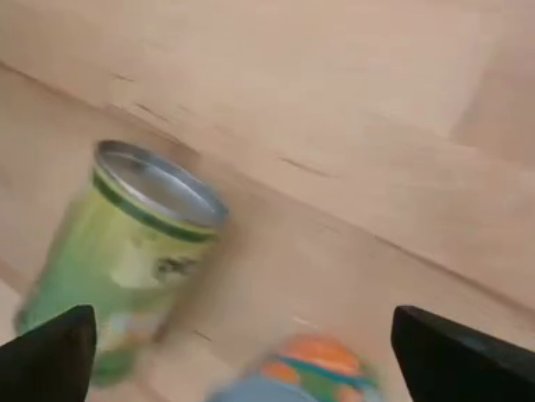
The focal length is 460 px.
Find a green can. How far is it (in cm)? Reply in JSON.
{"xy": [142, 225], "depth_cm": 17.7}
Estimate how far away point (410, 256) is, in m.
0.188
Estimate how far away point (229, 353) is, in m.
0.233
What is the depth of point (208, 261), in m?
0.235
